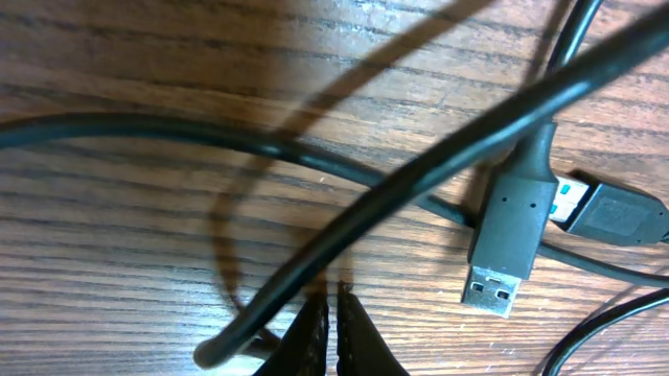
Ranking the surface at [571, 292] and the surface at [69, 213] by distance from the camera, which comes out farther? surface at [571, 292]
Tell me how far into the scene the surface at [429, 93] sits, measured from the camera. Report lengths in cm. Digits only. 7.1
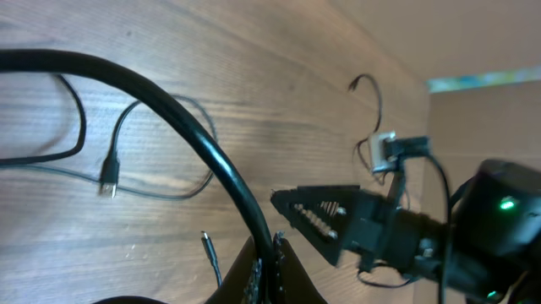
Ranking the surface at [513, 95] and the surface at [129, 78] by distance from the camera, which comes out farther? surface at [513, 95]
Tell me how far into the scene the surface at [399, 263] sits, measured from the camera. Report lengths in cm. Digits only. 24.6
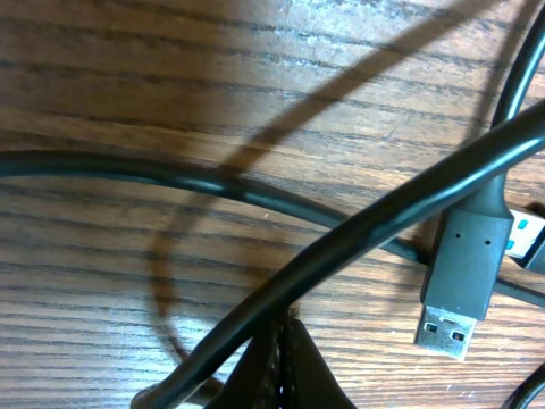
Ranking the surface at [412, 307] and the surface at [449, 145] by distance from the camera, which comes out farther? surface at [412, 307]
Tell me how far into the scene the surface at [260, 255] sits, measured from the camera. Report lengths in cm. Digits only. 8.3
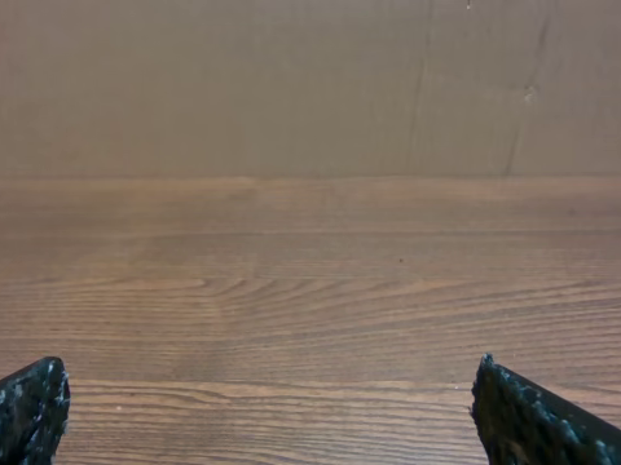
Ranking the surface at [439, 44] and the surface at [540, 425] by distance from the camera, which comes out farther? surface at [439, 44]
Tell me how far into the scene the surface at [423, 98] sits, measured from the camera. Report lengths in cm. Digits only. 57.5
